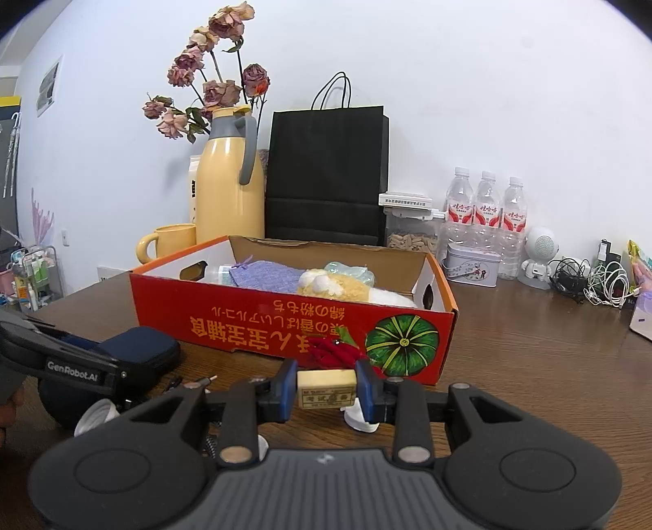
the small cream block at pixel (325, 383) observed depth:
122 millimetres
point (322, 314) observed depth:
240 millimetres
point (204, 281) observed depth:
416 millimetres
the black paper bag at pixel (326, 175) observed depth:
583 millimetres
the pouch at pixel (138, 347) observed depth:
224 millimetres
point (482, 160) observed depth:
563 millimetres
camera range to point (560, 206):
527 millimetres
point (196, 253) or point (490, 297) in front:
point (196, 253)
